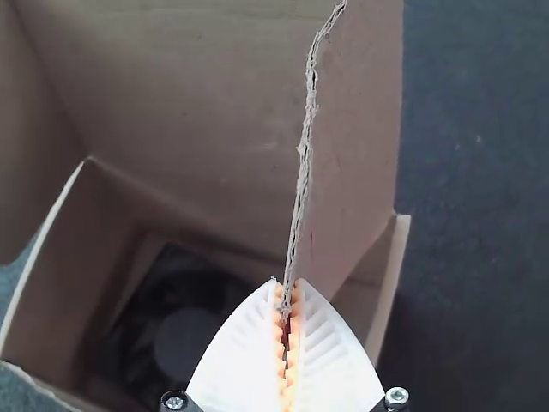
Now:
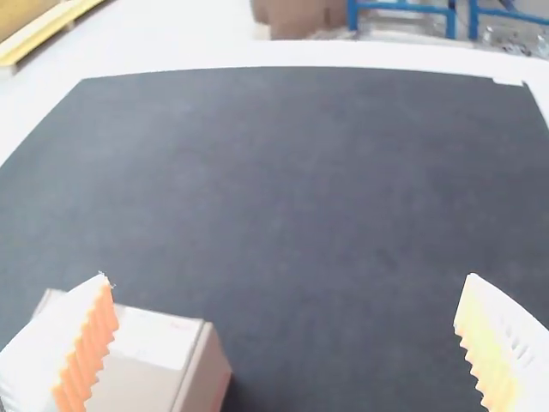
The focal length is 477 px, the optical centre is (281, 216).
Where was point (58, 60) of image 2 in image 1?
out of view
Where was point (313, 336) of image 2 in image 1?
[526, 260]
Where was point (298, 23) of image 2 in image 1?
out of view
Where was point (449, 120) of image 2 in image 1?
out of view
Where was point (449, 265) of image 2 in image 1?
out of view
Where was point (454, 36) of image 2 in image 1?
out of view
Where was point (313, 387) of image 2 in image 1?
[522, 348]
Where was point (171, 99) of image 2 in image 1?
out of view
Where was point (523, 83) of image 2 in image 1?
out of view
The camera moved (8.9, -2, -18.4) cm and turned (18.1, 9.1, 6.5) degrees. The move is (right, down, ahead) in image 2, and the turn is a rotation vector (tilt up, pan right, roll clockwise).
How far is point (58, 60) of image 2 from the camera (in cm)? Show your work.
Match in image 1: out of view, so can't triangulate
Estimated depth ≈ 324.2 cm
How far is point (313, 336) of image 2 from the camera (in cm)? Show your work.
Match in image 1: (526, 260)
Lens distortion: too large to triangulate
Estimated depth ≈ 44.6 cm
